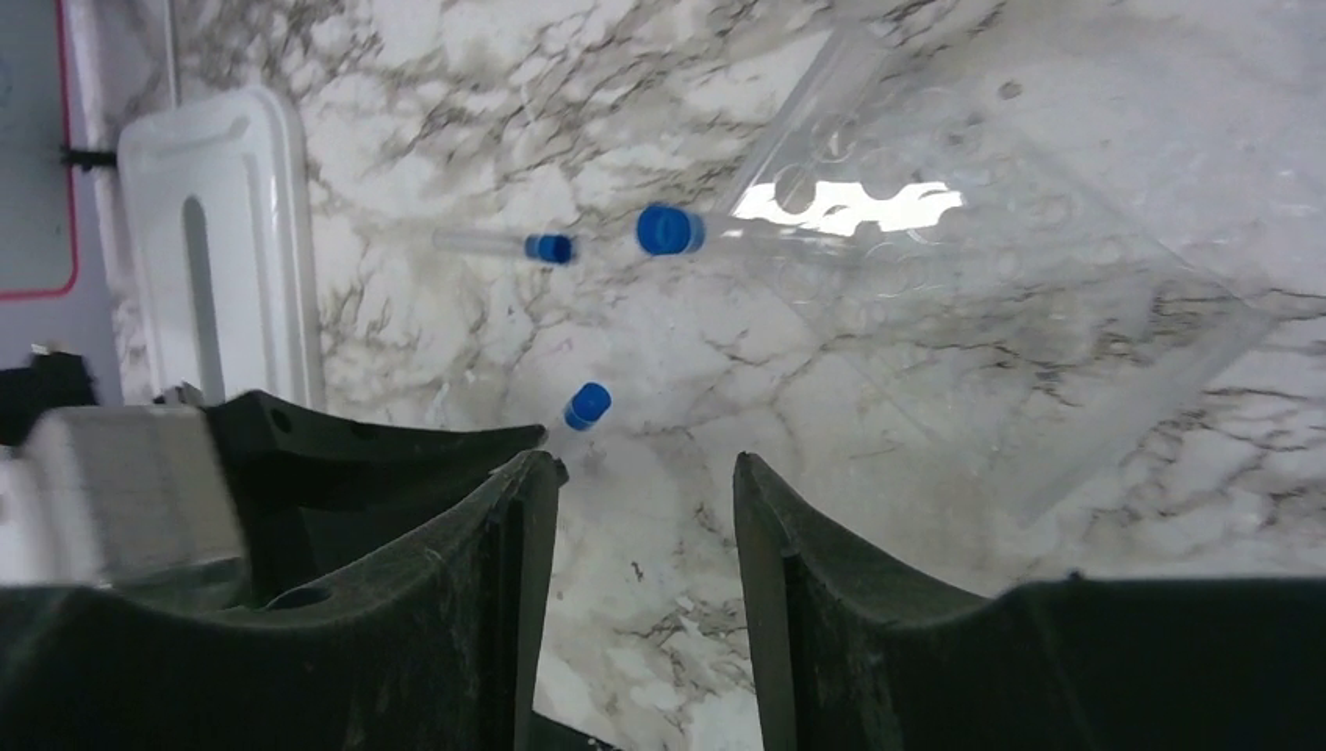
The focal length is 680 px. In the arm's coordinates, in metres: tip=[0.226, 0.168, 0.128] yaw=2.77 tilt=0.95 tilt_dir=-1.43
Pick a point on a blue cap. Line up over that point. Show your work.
Blue cap: at (670, 227)
Where the gripper would land: (837, 407)
Offset right in the image: about -0.012 m
Offset up in the image: about 0.055 m
Image right, in the arm's axes = (cos(yaw), sin(yaw)) = (cos(2.77), sin(2.77)) = (-0.932, 0.363)
Image up, in the arm's axes = (-sin(yaw), cos(yaw)) = (-0.363, -0.932)
Move = offset right * image right + offset up * image up = -0.012 * (-0.932, 0.363) + 0.055 * (-0.363, -0.932) = (-0.009, -0.056) m
Target = tip + move = (0.226, 0.168) + (-0.009, -0.056) = (0.217, 0.112) m
Distance to move = sqrt((-0.009)^2 + (-0.056)^2) = 0.057 m
Lined up to begin with (within 0.02 m)? 0.057 >= 0.02, so no
